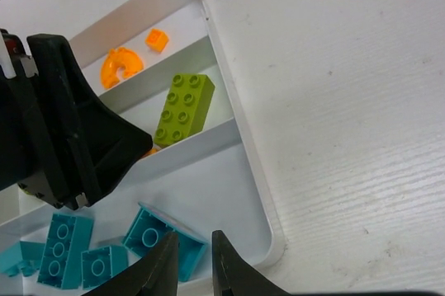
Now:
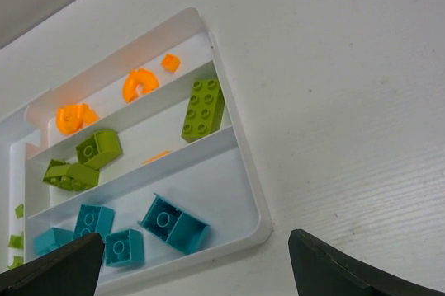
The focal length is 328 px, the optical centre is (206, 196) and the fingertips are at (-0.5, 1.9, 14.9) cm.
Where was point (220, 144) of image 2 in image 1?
[219, 140]
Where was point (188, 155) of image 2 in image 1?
[181, 153]
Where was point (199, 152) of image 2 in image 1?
[193, 150]
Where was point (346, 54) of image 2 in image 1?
[375, 25]
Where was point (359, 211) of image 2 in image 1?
[397, 227]
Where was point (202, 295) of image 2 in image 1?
out of view
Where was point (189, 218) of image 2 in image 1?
[182, 236]
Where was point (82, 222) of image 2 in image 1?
[54, 235]
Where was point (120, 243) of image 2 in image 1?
[100, 262]
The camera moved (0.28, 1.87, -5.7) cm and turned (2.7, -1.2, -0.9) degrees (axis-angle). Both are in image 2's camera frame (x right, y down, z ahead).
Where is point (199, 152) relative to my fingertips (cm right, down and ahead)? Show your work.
Same point in image 1: (193, 150)
Lens distortion: small
With the camera's turn undone = (193, 150) rotated by (-2.7, 1.2, 0.9) degrees = (201, 166)
Parallax in y = 166 − 152 = 14 px
Pixels from centre = 166 − 196 = -30 px
Depth = (focal length × move down − pixels from centre × move ahead) ÷ parallax = (328 × 1.87 − (-30) × (-5.7)) ÷ 14 = (613.36 − 171) ÷ 14 = 442.36 ÷ 14 = 31.6 cm
Right of the camera = (x − centre x) × depth ÷ focal length = (199 − 206) × 31.6 ÷ 328 = -0.7 cm
Down from the camera = (y − centre y) × depth ÷ focal length = (152 − 196) × 31.6 ÷ 328 = -4.2 cm
From the fingertips = (right, down, depth) − fingertips = (-0.7, -4.2, 31.6) − (-0.5, 1.9, 14.9) = (-0.2, -6.1, 16.7) cm
Between the fingers? no
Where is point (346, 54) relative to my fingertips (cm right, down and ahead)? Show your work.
Same point in image 1: (375, 25)
Lens distortion: small
With the camera's turn undone = (375, 25) rotated by (-2.7, 1.2, 0.9) degrees = (382, 45)
Parallax in x = 382 − 346 = 36 px
Pixels from centre = 382 − 206 = 176 px
Depth = (focal length × move right − pixels from centre × move ahead) ÷ parallax = (328 × 0.28 − 176 × (-5.7)) ÷ 36 = (91.84 − (-1003.2)) ÷ 36 = 1095.04 ÷ 36 = 30.4 cm
Right of the camera ≈ 13.1 cm
Down from the camera ≈ -13.3 cm
From the fingertips = (right, down, depth) − fingertips = (13.1, -13.3, 30.4) − (-0.5, 1.9, 14.9) = (13.6, -15.2, 15.5) cm
Between the fingers? no
